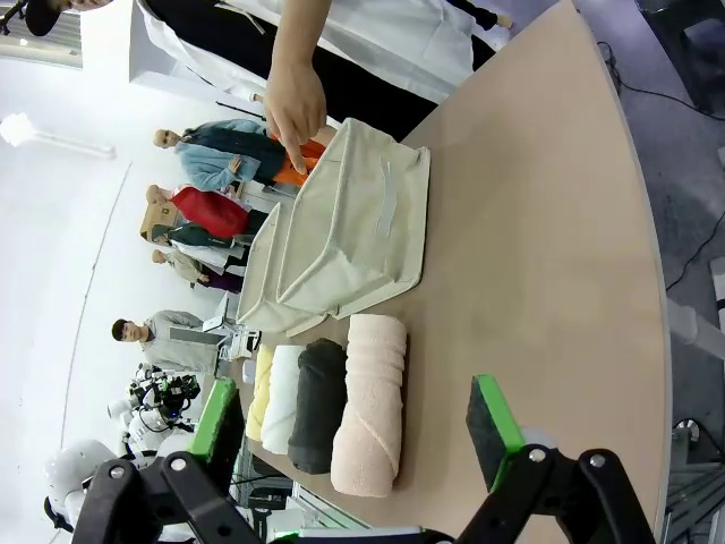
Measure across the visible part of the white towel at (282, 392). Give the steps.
Actual size ≈ 20.8 cm
Opposite edges: (273, 452), (291, 345)
Apparent size = √((291 − 273)² + (452 − 345)²) = 109 px
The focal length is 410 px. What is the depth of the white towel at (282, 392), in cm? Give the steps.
Depth = focal length × actual size / apparent size = 410 × 20.8 / 109 = 78.2 cm
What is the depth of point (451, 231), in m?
0.486
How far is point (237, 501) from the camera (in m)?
1.923
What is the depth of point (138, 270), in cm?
462.7
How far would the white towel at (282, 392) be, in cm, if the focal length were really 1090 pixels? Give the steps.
Depth = focal length × actual size / apparent size = 1090 × 20.8 / 109 = 208.0 cm
